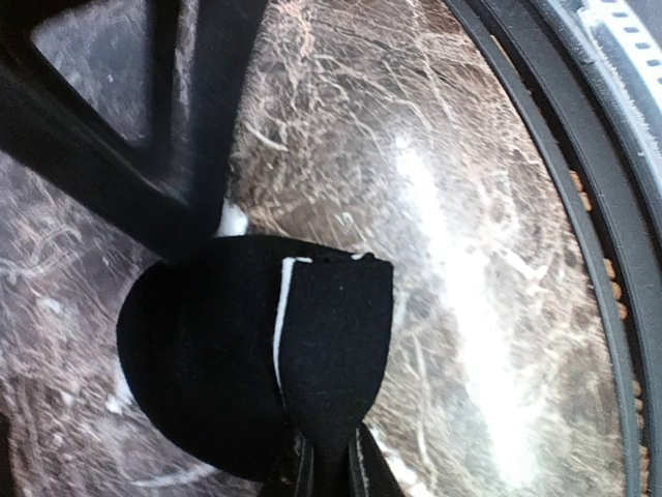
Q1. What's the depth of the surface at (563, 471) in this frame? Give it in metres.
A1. 0.09m

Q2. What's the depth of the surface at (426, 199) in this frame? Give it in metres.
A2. 0.11m

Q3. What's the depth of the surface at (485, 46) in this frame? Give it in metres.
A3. 0.12m

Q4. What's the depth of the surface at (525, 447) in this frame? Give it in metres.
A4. 0.09m

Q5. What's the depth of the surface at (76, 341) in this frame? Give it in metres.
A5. 0.11m

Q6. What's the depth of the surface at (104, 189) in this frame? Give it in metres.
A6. 0.05m

